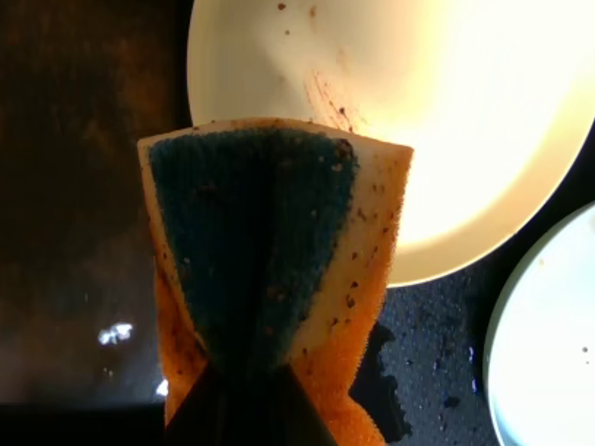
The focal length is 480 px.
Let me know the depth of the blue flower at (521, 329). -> not in view
checking depth order, the spot at pixel (503, 414) or the yellow plate at (461, 84) nearer the camera? -> the yellow plate at (461, 84)
Estimate the distance from the camera to the spot at pixel (284, 59). -> 20.8 cm
Can the camera see the sponge right now? -> yes
